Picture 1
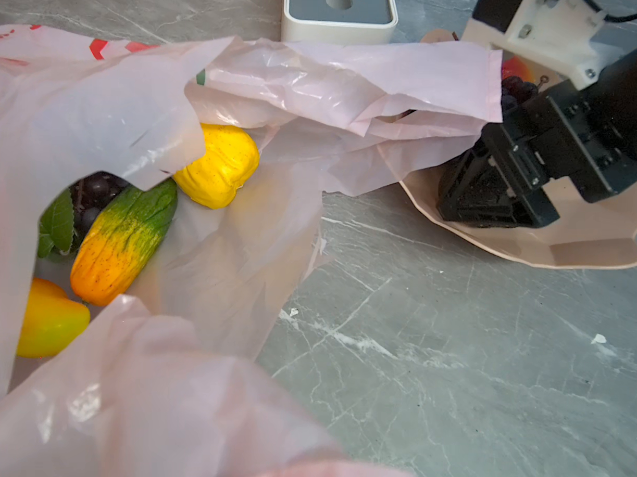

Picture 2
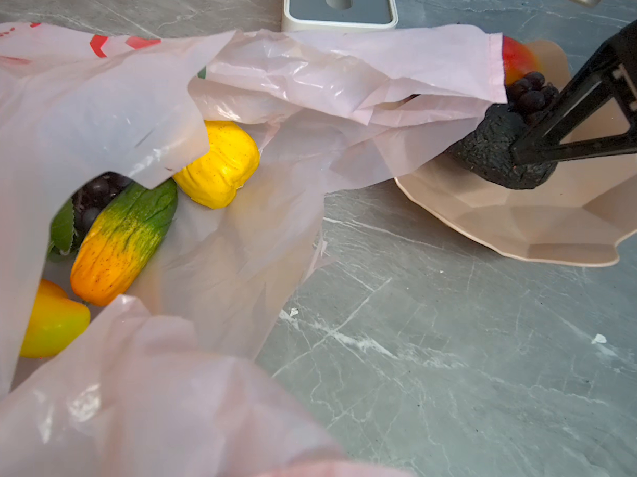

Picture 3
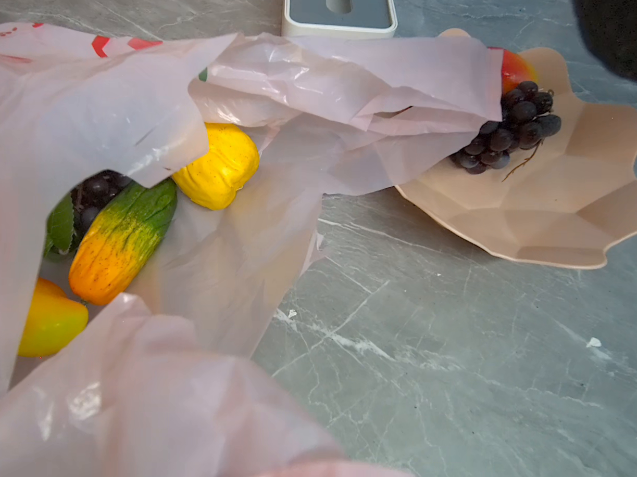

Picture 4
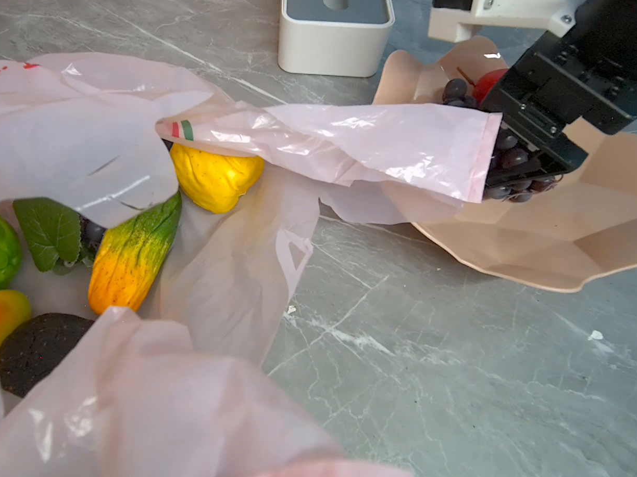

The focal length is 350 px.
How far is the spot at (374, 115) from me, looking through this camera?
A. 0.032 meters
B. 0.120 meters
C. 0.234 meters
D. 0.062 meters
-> C
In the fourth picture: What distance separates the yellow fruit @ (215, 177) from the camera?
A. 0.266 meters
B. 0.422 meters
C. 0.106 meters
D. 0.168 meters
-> A
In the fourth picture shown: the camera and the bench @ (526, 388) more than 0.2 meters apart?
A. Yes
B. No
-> A
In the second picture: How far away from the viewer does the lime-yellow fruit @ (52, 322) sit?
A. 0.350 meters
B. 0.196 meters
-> B
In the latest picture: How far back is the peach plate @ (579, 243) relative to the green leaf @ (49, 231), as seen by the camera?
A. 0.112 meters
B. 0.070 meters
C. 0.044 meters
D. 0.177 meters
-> A
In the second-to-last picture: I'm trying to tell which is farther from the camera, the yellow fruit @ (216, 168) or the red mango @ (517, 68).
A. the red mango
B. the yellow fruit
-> A
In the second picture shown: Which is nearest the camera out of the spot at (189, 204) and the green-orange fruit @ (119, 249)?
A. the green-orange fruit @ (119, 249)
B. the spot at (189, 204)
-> A
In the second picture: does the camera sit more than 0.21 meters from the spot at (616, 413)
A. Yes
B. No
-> A
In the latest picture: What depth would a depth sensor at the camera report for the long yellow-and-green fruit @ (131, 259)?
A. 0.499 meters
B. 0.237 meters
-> B
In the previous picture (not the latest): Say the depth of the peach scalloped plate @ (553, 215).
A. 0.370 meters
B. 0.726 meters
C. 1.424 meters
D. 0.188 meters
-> A
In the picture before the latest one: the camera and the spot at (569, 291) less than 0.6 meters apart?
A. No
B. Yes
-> B
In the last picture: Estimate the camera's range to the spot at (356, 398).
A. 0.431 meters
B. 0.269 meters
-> B
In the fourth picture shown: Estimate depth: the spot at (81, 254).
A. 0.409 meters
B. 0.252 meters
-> B
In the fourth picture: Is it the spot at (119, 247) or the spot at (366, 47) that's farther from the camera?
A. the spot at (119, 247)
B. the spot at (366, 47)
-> B
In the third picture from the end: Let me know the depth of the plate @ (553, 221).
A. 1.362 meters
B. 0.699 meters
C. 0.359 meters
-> C
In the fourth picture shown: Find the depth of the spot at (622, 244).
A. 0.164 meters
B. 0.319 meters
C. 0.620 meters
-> B
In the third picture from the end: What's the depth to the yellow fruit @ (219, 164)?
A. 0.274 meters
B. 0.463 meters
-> A
